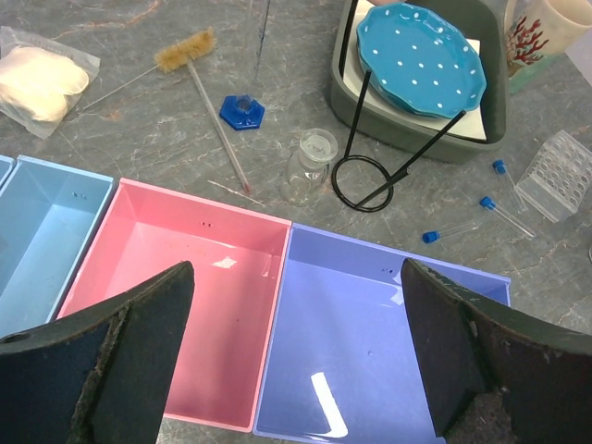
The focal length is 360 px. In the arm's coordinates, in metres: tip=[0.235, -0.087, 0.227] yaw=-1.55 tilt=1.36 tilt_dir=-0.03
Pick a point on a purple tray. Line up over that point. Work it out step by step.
Purple tray: pixel (342, 379)
Going straight down, the gripper lands at: (246, 348)
Error right in the image: about 0.093 m
Error up in the image: about -0.026 m
Image right, in the arm's axes = (cos(yaw), sin(yaw)) = (cos(-1.55), sin(-1.55)) = (0.021, -1.000)
Image up, in the arm's axes = (-sin(yaw), cos(yaw)) = (1.000, 0.021)
Move = error right * image right + error up * image up = 0.093 * (0.021, -1.000) + (-0.026) * (1.000, 0.021) = (-0.024, -0.094) m
Target = tip + move = (0.235, -0.087) + (-0.024, -0.094) = (0.211, -0.181) m
Length of the move = sqrt((-0.024)^2 + (-0.094)^2) = 0.097 m
Already lined up (within 0.02 m)? 0.097 >= 0.02, so no
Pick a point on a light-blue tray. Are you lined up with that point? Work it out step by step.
Light-blue tray: pixel (52, 203)
Going straight down, the gripper lands at: (246, 348)
Error right in the image: about -0.195 m
Error up in the image: about 0.124 m
Image right, in the arm's axes = (cos(yaw), sin(yaw)) = (cos(-1.55), sin(-1.55)) = (0.021, -1.000)
Image up, in the arm's axes = (-sin(yaw), cos(yaw)) = (1.000, 0.021)
Move = error right * image right + error up * image up = -0.195 * (0.021, -1.000) + 0.124 * (1.000, 0.021) = (0.120, 0.198) m
Target = tip + move = (0.235, -0.087) + (0.120, 0.198) = (0.355, 0.111) m
Length of the move = sqrt(0.120^2 + 0.198^2) = 0.232 m
Lined up (within 0.02 m)? 0.232 >= 0.02, so no
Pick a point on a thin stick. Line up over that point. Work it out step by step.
Thin stick: pixel (190, 65)
Going straight down, the gripper lands at: (246, 348)
Error right in the image: about -0.097 m
Error up in the image: about 0.342 m
Image right, in the arm's axes = (cos(yaw), sin(yaw)) = (cos(-1.55), sin(-1.55)) = (0.021, -1.000)
Image up, in the arm's axes = (-sin(yaw), cos(yaw)) = (1.000, 0.021)
Move = error right * image right + error up * image up = -0.097 * (0.021, -1.000) + 0.342 * (1.000, 0.021) = (0.340, 0.104) m
Target = tip + move = (0.235, -0.087) + (0.340, 0.104) = (0.575, 0.017) m
Length of the move = sqrt(0.340^2 + 0.104^2) = 0.356 m
Already lined up (within 0.02 m)? 0.356 >= 0.02, so no
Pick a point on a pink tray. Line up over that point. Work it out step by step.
Pink tray: pixel (154, 227)
Going straight down, the gripper lands at: (246, 348)
Error right in the image: about -0.100 m
Error up in the image: about 0.112 m
Image right, in the arm's axes = (cos(yaw), sin(yaw)) = (cos(-1.55), sin(-1.55)) = (0.021, -1.000)
Image up, in the arm's axes = (-sin(yaw), cos(yaw)) = (1.000, 0.021)
Move = error right * image right + error up * image up = -0.100 * (0.021, -1.000) + 0.112 * (1.000, 0.021) = (0.110, 0.102) m
Target = tip + move = (0.235, -0.087) + (0.110, 0.102) = (0.345, 0.015) m
Length of the move = sqrt(0.110^2 + 0.102^2) = 0.150 m
Already lined up (within 0.02 m)? 0.150 >= 0.02, so no
